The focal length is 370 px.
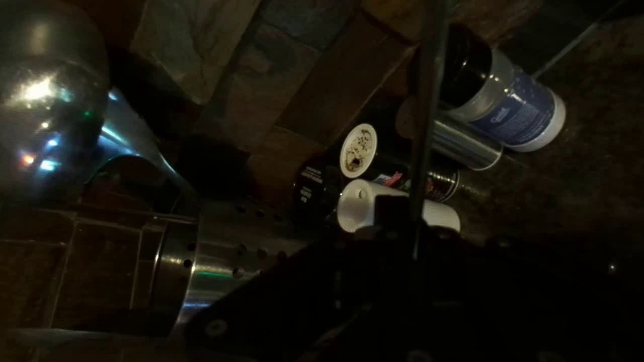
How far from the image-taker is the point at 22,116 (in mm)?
153

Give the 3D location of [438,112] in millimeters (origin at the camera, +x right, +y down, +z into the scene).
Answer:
(71, -44, 230)

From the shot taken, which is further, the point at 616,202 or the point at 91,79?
the point at 616,202

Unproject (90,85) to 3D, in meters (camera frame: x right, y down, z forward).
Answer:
(-0.100, -0.041, 0.157)

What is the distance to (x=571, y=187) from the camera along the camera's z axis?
9.01 inches

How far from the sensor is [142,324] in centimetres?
23.4

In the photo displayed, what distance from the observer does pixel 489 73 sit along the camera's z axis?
0.198 meters

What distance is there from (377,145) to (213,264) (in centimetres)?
13.3

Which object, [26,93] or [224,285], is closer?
[26,93]

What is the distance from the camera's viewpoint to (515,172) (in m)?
0.261

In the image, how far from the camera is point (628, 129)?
0.212 meters

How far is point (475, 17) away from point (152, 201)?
10.89 inches

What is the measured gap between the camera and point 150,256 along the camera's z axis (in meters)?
0.324

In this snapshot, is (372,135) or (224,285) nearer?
(224,285)

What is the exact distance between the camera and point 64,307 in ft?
0.882

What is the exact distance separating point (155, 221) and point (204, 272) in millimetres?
139

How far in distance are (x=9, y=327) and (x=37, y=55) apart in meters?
0.197
